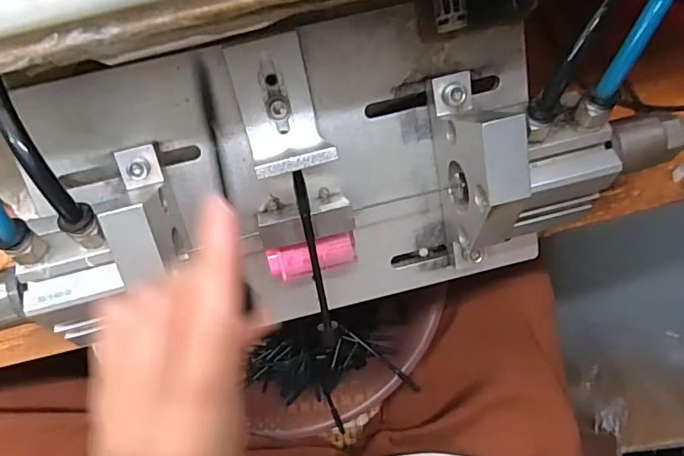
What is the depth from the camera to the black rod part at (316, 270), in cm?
26.3
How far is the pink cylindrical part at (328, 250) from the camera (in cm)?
26.8
